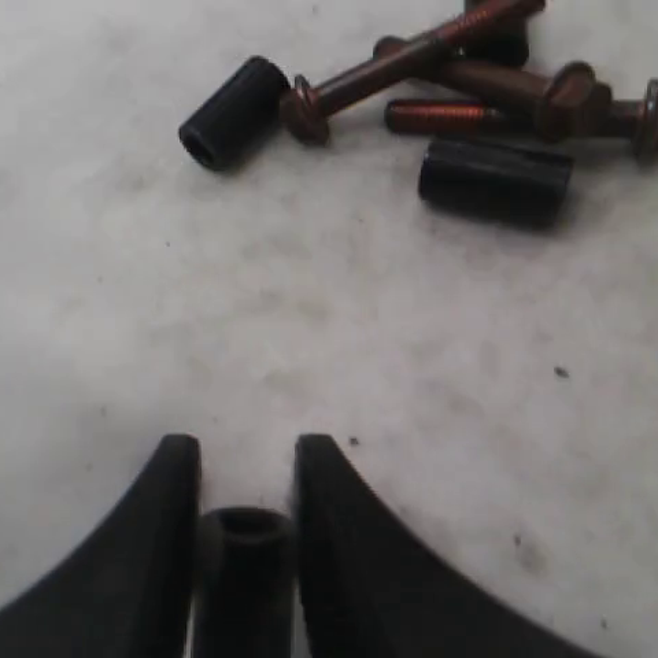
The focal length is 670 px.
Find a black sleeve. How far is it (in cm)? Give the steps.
Pixel: (244, 555)
Edges: (197, 581), (294, 585)
Size in pixels = √((294 − 197)² + (585 − 581)²) = 97 px
Real size ≈ 1.5 cm
Distance = focal length × real size / size in pixels = 670 × 1.5 / 97 = 10.4 cm
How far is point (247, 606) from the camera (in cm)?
10.2
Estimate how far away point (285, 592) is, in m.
0.106
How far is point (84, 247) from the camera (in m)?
0.201
